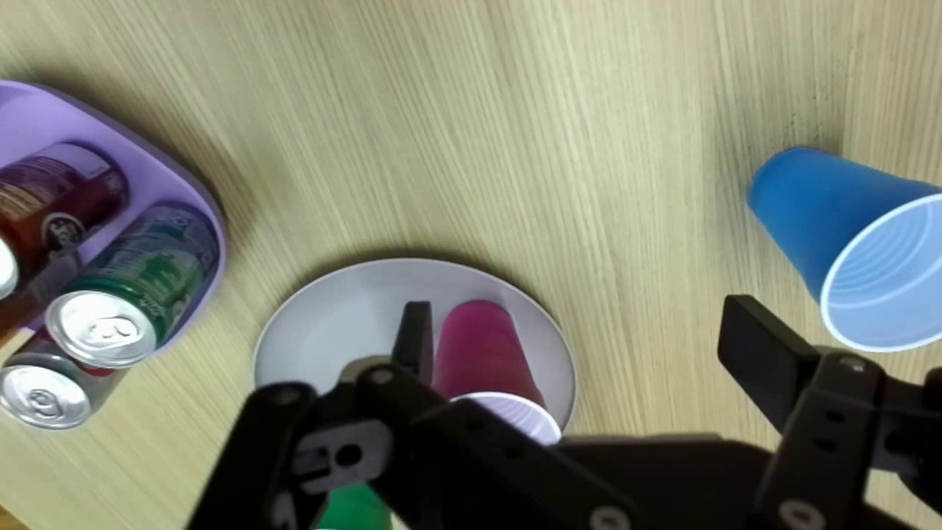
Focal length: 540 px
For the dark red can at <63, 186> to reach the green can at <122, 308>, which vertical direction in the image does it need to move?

down

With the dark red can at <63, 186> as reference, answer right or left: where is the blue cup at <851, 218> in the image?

right

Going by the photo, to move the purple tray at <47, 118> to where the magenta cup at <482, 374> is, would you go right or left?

right

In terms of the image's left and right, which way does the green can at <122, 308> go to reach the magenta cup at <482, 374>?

right

